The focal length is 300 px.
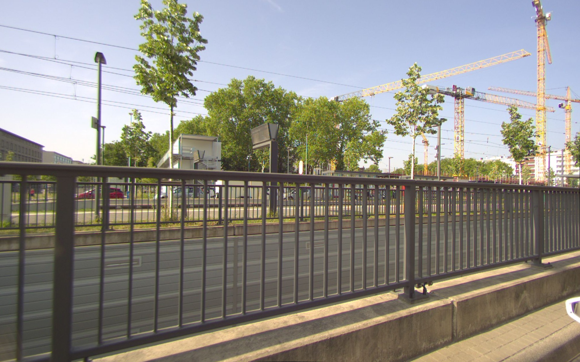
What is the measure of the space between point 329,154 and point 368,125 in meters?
10.8

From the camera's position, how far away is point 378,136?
50.5 m

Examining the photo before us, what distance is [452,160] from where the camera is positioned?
41.3m

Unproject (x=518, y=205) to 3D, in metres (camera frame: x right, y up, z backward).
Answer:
(2.78, -0.26, -3.65)

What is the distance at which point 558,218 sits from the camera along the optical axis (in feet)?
13.9

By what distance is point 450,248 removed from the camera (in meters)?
12.2

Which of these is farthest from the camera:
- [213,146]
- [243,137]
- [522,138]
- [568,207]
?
[243,137]

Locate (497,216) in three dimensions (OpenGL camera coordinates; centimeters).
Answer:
(234, -36, -338)

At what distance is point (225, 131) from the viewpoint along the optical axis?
50.0 metres

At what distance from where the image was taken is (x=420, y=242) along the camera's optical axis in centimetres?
1133

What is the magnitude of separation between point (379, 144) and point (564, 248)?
49.1 m

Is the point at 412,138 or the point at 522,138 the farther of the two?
the point at 522,138

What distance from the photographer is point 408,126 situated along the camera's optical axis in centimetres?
1330

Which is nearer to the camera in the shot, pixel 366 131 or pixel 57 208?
pixel 57 208

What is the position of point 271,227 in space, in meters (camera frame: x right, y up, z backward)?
(-0.57, -1.18, -8.16)

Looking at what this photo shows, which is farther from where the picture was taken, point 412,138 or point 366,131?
point 366,131

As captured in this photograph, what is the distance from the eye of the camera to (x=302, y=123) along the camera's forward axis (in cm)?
5298

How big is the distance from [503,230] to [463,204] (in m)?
0.86

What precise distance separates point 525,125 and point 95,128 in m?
21.7

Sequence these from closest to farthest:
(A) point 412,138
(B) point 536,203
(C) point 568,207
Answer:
(B) point 536,203, (C) point 568,207, (A) point 412,138

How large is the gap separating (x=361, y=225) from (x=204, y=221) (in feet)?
16.5

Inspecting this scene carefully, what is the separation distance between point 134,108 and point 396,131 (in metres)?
18.3

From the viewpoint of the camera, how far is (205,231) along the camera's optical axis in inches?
285
